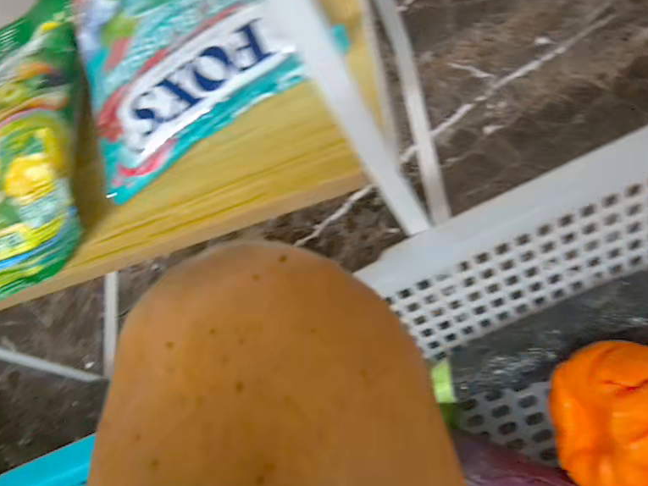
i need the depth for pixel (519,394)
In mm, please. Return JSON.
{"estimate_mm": 337}
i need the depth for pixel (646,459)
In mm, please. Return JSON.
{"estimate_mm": 251}
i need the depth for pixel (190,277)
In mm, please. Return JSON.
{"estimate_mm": 84}
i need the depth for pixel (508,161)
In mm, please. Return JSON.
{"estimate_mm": 400}
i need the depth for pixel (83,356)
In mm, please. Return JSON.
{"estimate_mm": 472}
